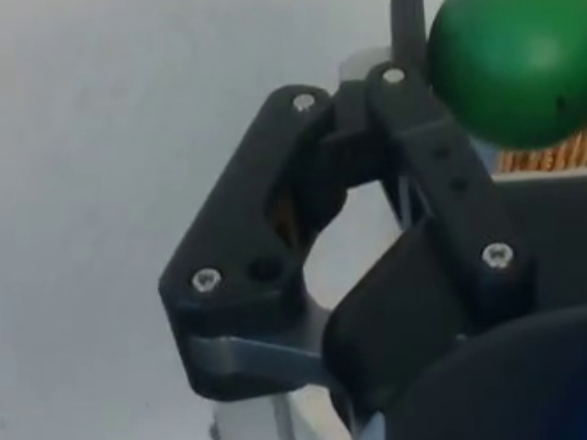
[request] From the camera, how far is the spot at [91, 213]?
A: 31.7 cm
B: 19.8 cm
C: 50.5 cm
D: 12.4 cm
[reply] C: 50.5 cm
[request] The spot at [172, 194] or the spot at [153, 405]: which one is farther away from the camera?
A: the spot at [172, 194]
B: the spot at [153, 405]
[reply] B: the spot at [153, 405]
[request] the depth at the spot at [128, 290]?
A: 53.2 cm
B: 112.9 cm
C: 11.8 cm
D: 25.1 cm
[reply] A: 53.2 cm
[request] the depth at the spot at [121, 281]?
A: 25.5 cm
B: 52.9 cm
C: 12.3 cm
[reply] B: 52.9 cm
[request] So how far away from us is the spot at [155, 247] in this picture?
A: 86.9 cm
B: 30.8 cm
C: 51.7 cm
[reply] C: 51.7 cm
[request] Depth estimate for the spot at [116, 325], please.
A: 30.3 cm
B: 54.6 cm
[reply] B: 54.6 cm
